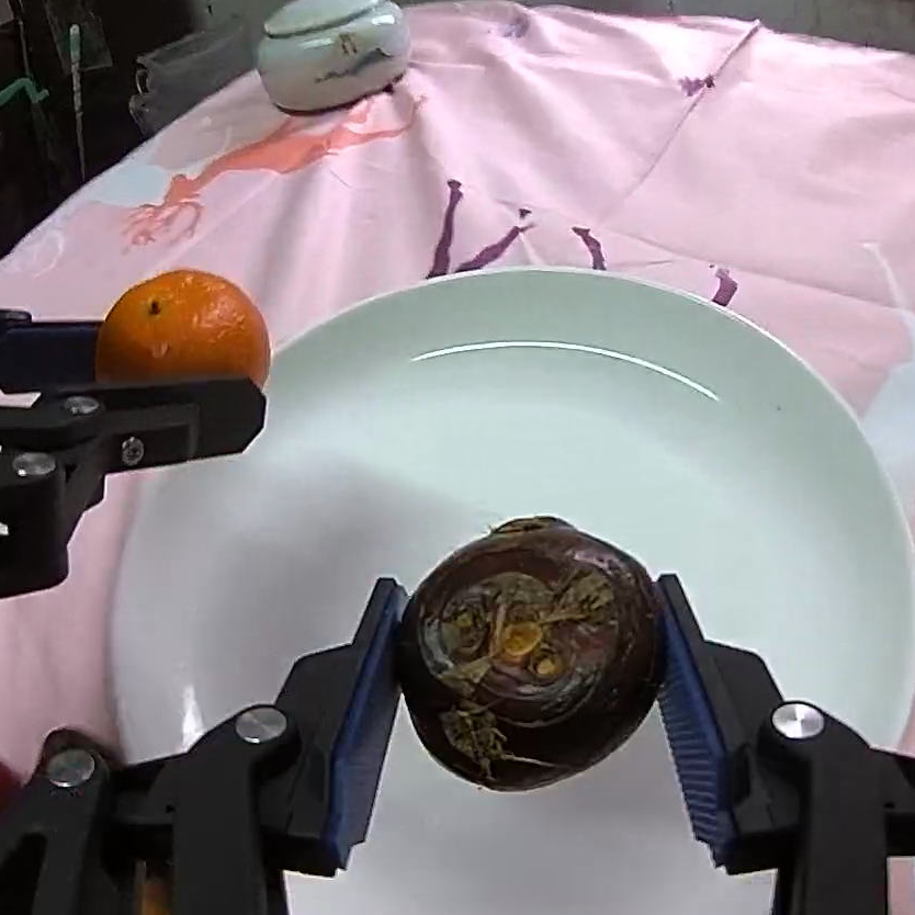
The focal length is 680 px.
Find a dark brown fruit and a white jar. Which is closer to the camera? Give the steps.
Dark brown fruit: at (531, 651), depth: about 9.6 cm
White jar: at (336, 47), depth: about 45.9 cm
Comparison: 9.6 < 45.9
Closer to the camera: dark brown fruit
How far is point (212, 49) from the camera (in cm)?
93.0
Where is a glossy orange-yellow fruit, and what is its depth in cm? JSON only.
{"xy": [178, 324], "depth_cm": 13.6}
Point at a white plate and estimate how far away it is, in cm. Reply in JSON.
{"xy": [445, 408], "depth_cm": 26.1}
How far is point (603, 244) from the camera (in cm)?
33.0
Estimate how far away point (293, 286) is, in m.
0.328
